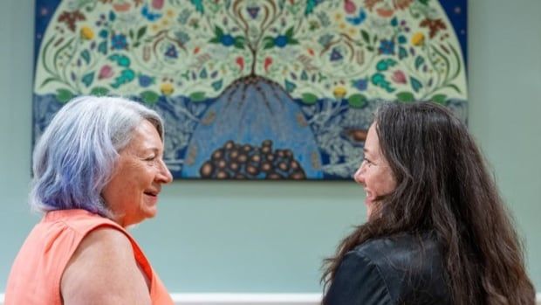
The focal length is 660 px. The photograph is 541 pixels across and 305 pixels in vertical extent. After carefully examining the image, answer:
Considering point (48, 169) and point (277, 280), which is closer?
point (48, 169)

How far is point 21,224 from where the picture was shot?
7.70 feet

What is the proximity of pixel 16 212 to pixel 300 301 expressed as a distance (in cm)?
106

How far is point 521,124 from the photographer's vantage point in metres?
2.44

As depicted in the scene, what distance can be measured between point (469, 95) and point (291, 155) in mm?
698

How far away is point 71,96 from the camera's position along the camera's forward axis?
2.34 m

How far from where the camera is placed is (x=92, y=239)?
3.63 feet

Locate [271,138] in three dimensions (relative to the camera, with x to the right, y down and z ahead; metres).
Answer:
(0.00, -0.05, 2.36)

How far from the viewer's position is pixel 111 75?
2.36m

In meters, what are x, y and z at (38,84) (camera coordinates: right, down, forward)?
(-0.82, -0.24, 2.33)

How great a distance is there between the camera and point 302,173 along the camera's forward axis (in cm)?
236

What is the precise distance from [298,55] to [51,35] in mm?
883

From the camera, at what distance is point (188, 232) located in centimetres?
237

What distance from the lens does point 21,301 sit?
3.66 feet

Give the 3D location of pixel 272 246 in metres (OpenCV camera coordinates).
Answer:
(0.01, 0.34, 2.38)

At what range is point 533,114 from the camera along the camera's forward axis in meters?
2.45

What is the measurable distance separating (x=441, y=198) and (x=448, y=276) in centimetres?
14

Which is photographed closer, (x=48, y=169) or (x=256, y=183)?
(x=48, y=169)

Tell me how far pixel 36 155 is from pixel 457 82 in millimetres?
1624

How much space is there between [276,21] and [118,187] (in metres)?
1.29

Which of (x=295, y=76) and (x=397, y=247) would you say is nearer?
(x=397, y=247)
